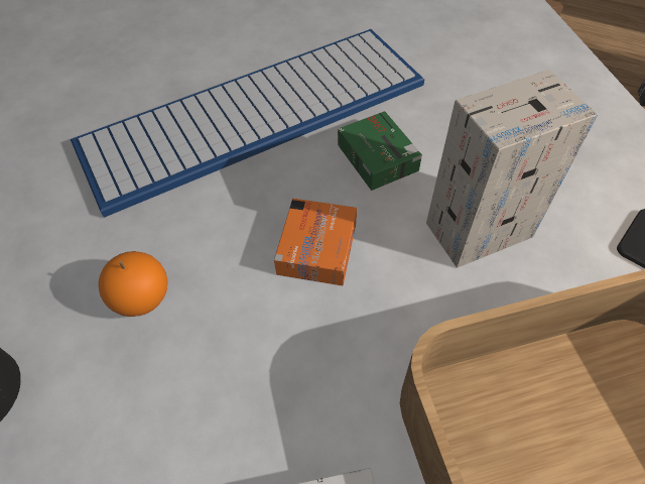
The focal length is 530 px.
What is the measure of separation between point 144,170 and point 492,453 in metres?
0.461

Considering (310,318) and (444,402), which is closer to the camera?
(444,402)

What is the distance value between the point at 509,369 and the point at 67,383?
1.318 ft

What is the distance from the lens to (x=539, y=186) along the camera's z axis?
18.83 inches

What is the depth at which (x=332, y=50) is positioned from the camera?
28.61 inches

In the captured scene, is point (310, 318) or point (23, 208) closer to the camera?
point (310, 318)

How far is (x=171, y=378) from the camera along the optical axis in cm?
48.4

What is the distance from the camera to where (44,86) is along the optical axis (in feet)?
2.371

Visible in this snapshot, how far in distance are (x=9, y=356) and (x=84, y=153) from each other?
25.3 cm

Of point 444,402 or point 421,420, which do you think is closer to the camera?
point 421,420

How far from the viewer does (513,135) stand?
412 millimetres

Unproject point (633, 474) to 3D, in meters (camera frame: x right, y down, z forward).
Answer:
(0.250, 0.187, 0.428)

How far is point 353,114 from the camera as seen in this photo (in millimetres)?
675

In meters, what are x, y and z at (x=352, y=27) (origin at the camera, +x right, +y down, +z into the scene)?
(0.044, -0.317, 0.785)

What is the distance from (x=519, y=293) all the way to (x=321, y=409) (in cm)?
22.6

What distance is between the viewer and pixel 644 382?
47.0cm

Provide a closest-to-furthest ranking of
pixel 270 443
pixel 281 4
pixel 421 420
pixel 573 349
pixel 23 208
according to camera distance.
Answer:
pixel 421 420 < pixel 270 443 < pixel 573 349 < pixel 23 208 < pixel 281 4

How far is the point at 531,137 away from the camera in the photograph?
411 millimetres

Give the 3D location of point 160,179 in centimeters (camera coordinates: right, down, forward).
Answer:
(-18.4, -7.0, 60.3)

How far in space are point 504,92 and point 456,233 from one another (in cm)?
14.1

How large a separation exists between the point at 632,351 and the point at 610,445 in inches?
3.70

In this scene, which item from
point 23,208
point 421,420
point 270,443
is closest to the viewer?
point 421,420

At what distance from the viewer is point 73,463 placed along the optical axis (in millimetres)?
444
